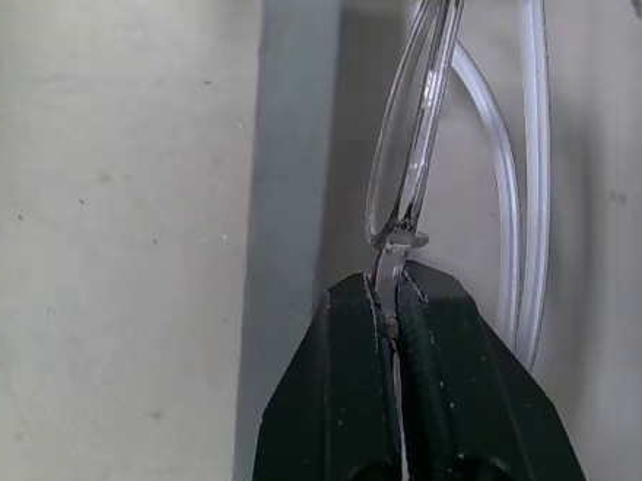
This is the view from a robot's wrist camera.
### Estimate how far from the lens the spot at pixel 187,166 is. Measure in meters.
0.145 meters.

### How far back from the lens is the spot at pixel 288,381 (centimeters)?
7.1 centimeters.

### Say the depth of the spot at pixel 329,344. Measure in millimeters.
73 millimeters.

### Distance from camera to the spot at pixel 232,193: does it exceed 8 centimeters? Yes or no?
Yes.

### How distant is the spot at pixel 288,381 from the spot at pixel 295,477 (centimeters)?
1.3 centimeters.

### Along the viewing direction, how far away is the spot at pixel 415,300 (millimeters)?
81 millimeters.

